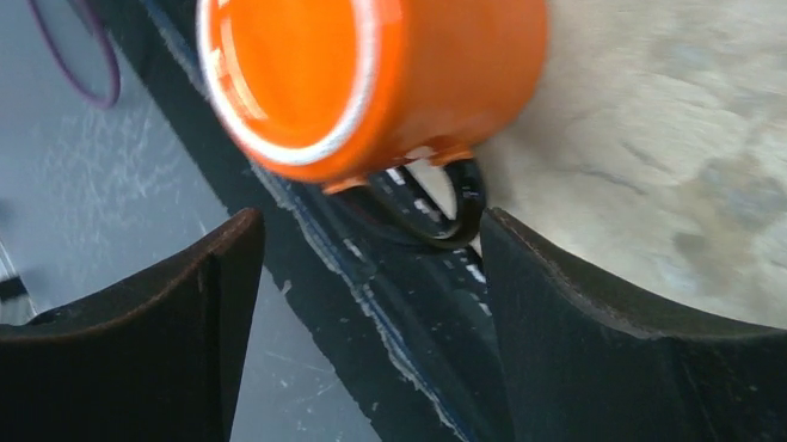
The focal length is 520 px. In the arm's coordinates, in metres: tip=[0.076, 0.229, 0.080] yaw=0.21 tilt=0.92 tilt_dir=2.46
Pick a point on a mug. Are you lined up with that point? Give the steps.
Mug: pixel (373, 11)
Going straight down, the gripper lands at: (473, 177)
Offset right in the image ≈ 0.013 m (measured in the arm's xy plane; from this camera angle, the point appears left of the landing spot)
Offset up in the image ≈ 0.057 m
Image right, in the arm's axes = (cos(yaw), sin(yaw)) = (cos(0.21), sin(0.21)) = (0.978, 0.208)
Image up, in the arm's axes = (-sin(yaw), cos(yaw)) = (-0.208, 0.978)
Move = offset right · image right + offset up · image up = 0.013 · (0.978, 0.208) + 0.057 · (-0.208, 0.978) = (0.001, 0.058) m
Goal = tip + move = (0.076, 0.229) + (0.001, 0.058) = (0.077, 0.287) m
Length of the move = √(0.001² + 0.058²) = 0.058 m
Lined up (within 0.02 m)? 0.058 ≥ 0.02, so no
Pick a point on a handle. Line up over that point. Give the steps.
Handle: pixel (461, 229)
Going straight down, the gripper lands at: (473, 177)
Offset right in the image ≈ 0.000 m
Offset up in the image ≈ -0.017 m
Image right, in the arm's axes = (cos(yaw), sin(yaw)) = (cos(0.21), sin(0.21)) = (0.978, 0.208)
Image up, in the arm's axes = (-sin(yaw), cos(yaw)) = (-0.208, 0.978)
Move = offset right · image right + offset up · image up = 0.000 · (0.978, 0.208) + (-0.017) · (-0.208, 0.978) = (0.004, -0.017) m
Goal = tip + move = (0.076, 0.229) + (0.004, -0.017) = (0.080, 0.212) m
Length of the move = √(0.004² + (-0.017)²) = 0.017 m
Lined up to begin with (within 0.02 m)? 0.017 < 0.02, so yes
